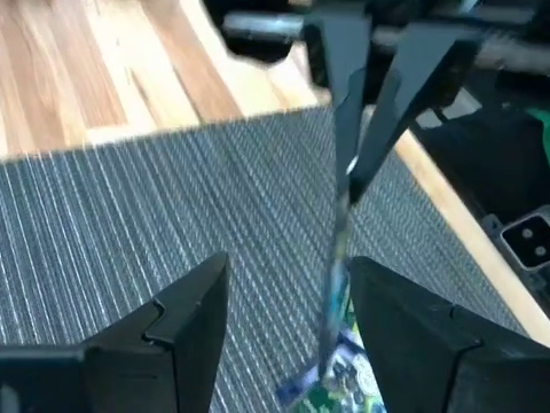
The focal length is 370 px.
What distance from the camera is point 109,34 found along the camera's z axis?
0.331 meters

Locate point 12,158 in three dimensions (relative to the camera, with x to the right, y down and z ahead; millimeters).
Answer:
(-175, -32, 241)

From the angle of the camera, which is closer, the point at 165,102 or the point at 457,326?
the point at 457,326

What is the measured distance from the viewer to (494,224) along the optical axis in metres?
0.367

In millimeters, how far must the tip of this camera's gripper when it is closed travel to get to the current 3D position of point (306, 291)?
160

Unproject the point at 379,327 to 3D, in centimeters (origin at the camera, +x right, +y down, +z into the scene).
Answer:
(2.4, 2.8, 8.6)

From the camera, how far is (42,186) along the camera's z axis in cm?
23.8

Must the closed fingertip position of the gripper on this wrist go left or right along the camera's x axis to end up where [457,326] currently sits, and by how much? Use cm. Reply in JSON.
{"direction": "right", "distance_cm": 2.4}

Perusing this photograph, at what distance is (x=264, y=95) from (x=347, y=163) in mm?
229

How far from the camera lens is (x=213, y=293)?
0.262ft

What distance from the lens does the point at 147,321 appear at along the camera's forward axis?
65mm

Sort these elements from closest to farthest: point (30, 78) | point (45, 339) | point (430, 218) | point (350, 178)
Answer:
point (350, 178)
point (45, 339)
point (30, 78)
point (430, 218)

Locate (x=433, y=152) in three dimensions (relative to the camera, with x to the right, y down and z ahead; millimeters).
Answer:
(170, -58, 402)

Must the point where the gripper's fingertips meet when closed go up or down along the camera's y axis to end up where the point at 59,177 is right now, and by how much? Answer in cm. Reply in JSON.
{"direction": "up", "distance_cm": 4.0}

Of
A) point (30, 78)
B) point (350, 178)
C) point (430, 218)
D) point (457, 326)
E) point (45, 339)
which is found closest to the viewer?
point (457, 326)

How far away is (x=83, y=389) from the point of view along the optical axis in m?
0.034

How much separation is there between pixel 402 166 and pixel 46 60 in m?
0.330

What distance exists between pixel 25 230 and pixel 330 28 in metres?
0.207

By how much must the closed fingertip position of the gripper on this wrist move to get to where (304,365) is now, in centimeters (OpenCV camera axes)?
(1.1, 8.1, 12.5)

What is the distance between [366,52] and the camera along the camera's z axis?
5.92 inches

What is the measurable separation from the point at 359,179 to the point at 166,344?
10.8 cm

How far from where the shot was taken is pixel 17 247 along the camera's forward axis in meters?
0.214

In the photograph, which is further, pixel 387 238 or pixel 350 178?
pixel 387 238

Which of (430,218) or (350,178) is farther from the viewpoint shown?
(430,218)

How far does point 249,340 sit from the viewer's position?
232 mm

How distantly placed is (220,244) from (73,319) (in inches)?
3.95

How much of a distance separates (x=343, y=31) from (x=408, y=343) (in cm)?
12.6
